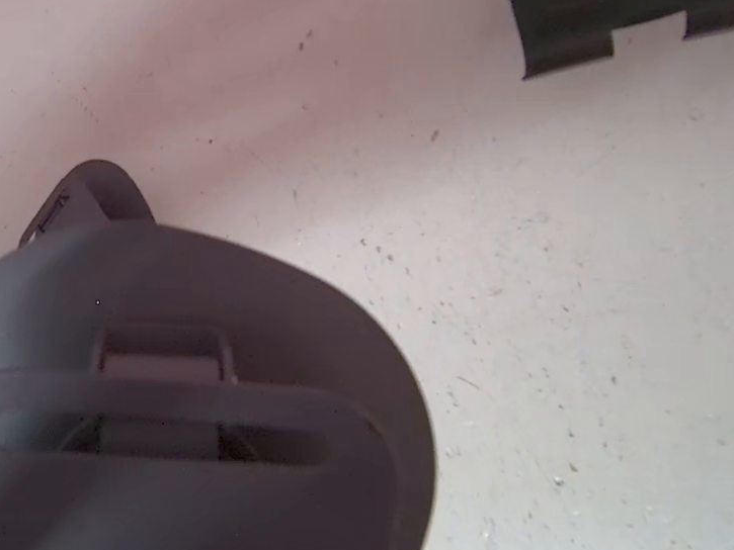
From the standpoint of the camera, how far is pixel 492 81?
0.824 feet

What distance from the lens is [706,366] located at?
0.774 ft

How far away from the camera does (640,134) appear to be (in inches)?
9.36

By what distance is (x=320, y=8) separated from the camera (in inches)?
10.72

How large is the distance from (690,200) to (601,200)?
0.072ft

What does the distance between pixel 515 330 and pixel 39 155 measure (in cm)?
24.7

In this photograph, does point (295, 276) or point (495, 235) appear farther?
point (495, 235)

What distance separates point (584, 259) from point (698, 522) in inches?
3.00

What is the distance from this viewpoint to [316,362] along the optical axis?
0.348 ft

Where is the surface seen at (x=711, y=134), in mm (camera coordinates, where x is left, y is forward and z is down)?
(-92, 232, -38)

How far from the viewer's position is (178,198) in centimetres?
30.2

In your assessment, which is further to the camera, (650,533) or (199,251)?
(650,533)

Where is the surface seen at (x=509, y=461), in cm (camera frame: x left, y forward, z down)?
(-4.3, 25.6, 5.8)

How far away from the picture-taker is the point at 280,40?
27.9 cm

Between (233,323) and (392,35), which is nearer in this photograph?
(233,323)

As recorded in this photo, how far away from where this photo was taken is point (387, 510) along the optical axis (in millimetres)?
88

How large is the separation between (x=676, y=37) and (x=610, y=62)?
0.02m

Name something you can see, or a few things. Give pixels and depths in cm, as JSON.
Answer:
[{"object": "phone stand", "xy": [157, 474], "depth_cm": 8.0}]
